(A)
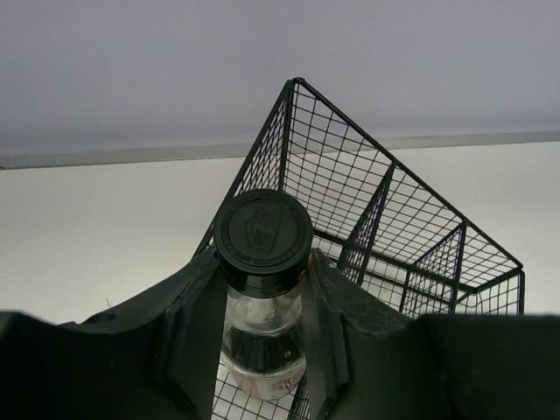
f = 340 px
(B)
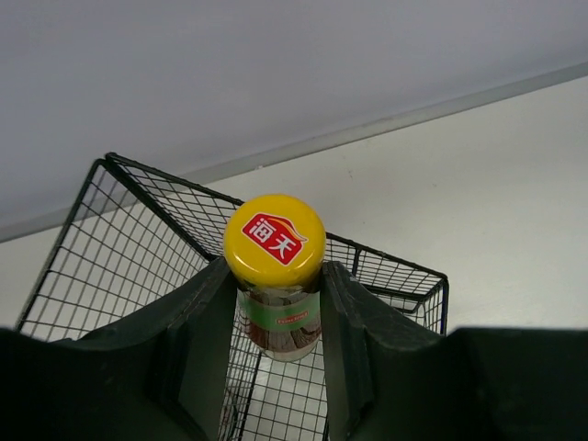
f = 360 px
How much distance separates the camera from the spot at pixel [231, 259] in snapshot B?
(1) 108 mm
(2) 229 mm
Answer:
1
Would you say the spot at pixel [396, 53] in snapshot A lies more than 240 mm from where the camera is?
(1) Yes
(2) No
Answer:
1
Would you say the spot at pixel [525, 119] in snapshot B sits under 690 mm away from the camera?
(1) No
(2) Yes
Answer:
2
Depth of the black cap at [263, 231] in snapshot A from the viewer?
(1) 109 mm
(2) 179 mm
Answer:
1
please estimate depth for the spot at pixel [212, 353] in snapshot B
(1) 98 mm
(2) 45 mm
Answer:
1
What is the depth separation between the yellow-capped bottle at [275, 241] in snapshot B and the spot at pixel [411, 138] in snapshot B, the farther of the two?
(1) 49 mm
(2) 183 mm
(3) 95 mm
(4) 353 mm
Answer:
4
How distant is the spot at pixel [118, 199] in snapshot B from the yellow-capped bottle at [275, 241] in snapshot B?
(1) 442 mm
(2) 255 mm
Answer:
1
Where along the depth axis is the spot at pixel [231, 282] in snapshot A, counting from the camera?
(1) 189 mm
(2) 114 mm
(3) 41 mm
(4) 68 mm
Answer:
2
